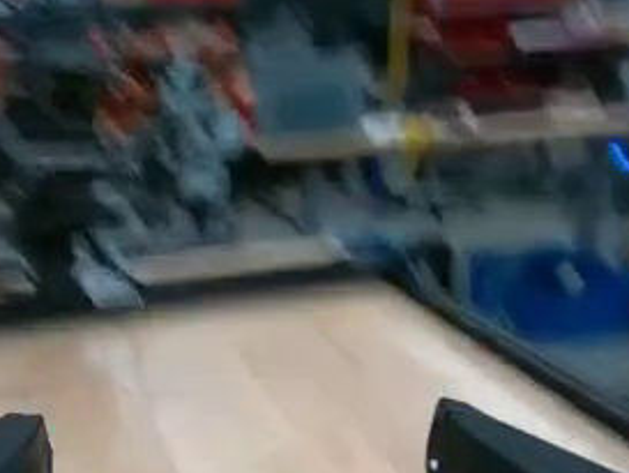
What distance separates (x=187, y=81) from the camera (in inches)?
88.01

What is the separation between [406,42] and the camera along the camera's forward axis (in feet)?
11.754

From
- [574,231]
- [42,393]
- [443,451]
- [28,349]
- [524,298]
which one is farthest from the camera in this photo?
[574,231]

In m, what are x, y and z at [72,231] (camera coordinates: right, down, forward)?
(-0.239, -0.006, 0.709)

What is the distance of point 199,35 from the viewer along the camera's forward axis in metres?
2.237

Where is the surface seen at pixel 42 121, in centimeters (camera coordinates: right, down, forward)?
(-22.0, -9.4, 58.3)

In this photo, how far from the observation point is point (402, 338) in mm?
701

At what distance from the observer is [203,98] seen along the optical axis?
2256mm

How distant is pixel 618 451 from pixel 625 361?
7.432 feet

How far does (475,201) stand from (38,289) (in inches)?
135.32

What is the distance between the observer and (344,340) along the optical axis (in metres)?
0.692

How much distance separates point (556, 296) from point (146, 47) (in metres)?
1.585

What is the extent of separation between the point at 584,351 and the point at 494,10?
1802mm

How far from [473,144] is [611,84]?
138.7 centimetres

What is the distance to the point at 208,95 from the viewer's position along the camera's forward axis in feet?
7.413

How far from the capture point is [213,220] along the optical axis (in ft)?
7.700

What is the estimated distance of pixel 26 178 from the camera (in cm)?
55.7

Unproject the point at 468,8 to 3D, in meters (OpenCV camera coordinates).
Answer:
(0.680, -1.042, 3.733)

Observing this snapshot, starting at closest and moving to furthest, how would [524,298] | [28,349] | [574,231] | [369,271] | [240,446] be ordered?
[240,446]
[28,349]
[369,271]
[524,298]
[574,231]

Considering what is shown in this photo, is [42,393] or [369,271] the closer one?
[42,393]

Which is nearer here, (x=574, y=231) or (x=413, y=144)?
(x=413, y=144)

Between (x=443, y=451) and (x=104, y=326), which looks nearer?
(x=443, y=451)

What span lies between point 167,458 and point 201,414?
0.216 feet
